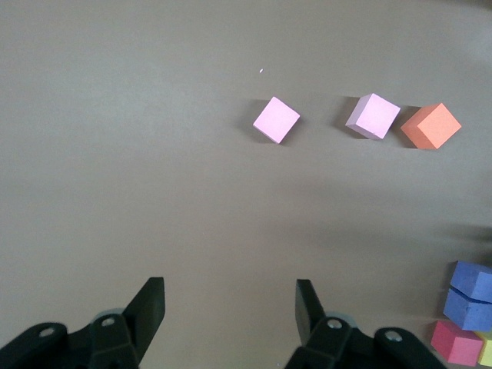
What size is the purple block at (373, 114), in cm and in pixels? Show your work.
Physical span ≈ 7.4 cm
Edge pixels: (362, 135), (383, 98)
Apparent span = sqrt((383 - 362)^2 + (135 - 98)^2) = 43 px
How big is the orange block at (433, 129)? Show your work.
Physical span ≈ 7.9 cm
Edge pixels: (417, 111), (444, 142)
Apparent span = sqrt((444 - 417)^2 + (142 - 111)^2) = 41 px
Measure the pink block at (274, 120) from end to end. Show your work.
Physical span ≈ 6.3 cm
Edge pixels: (265, 134), (286, 106)
Apparent span = sqrt((286 - 265)^2 + (134 - 106)^2) = 35 px
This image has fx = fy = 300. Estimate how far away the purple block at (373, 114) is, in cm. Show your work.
Distance = focal length * physical span / apparent span = 300 * 7.4 / 43 = 51.6 cm
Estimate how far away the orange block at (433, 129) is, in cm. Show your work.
Distance = focal length * physical span / apparent span = 300 * 7.9 / 41 = 57.8 cm
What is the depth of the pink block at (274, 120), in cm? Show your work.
Distance = focal length * physical span / apparent span = 300 * 6.3 / 35 = 54.0 cm
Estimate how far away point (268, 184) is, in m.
0.619
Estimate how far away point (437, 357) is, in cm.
68.3
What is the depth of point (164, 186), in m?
0.618
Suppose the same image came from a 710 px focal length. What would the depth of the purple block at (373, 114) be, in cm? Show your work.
Distance = focal length * physical span / apparent span = 710 * 7.4 / 43 = 122.2 cm
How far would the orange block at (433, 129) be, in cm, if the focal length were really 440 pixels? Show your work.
Distance = focal length * physical span / apparent span = 440 * 7.9 / 41 = 84.8 cm
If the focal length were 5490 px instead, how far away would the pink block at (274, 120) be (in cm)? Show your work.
Distance = focal length * physical span / apparent span = 5490 * 6.3 / 35 = 988.2 cm
